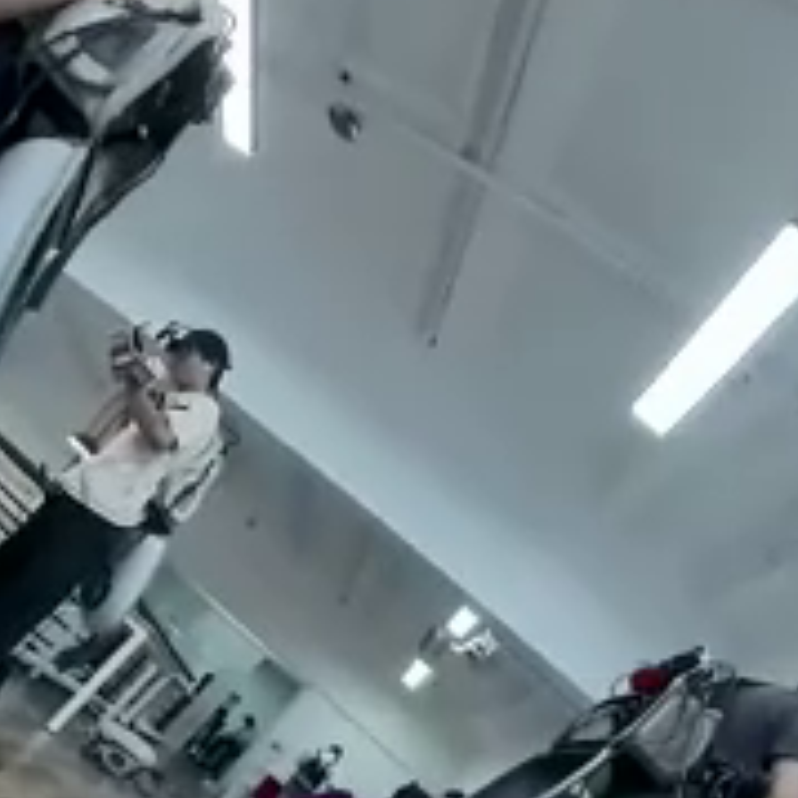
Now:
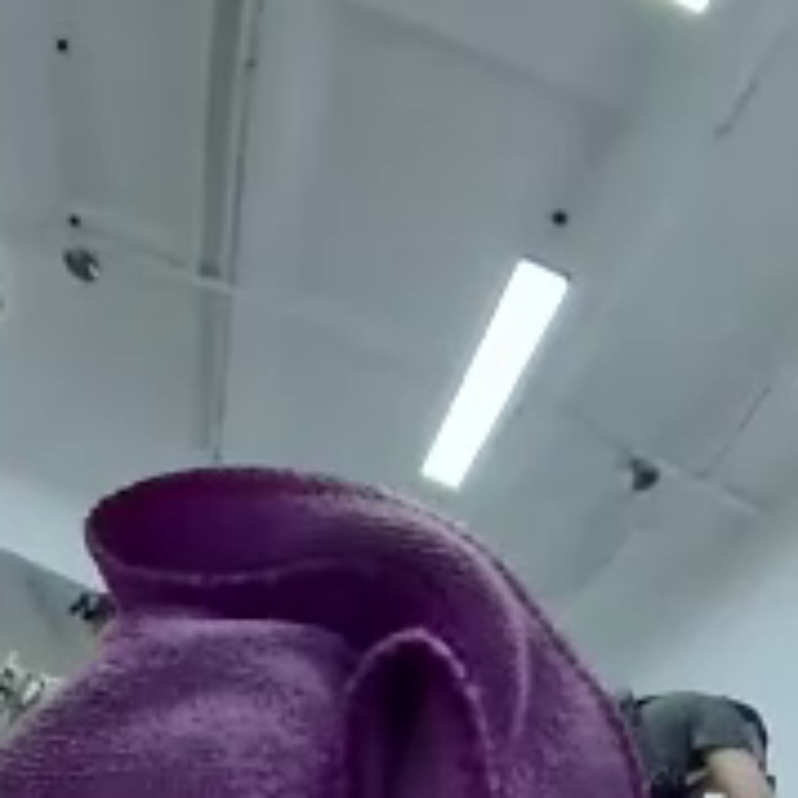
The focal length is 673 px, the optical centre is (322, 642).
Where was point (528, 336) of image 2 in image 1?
[775, 302]
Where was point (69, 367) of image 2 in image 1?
[309, 220]
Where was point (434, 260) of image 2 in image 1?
[702, 200]
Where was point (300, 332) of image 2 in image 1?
[548, 238]
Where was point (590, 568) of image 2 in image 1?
[773, 558]
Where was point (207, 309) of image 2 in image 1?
[459, 193]
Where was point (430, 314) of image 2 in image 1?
[684, 253]
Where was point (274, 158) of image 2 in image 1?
[560, 56]
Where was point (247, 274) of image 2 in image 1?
[507, 167]
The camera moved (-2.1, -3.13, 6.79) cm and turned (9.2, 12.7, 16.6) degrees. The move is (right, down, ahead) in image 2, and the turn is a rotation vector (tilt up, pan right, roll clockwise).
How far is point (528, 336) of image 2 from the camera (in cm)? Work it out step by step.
Match in image 1: (775, 302)
Lens distortion: too large to triangulate
Depth by eye ≈ 225.8 cm
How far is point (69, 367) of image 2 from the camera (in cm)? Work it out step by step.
Match in image 1: (309, 220)
Lens distortion: too large to triangulate
Depth by eye ≈ 393.0 cm
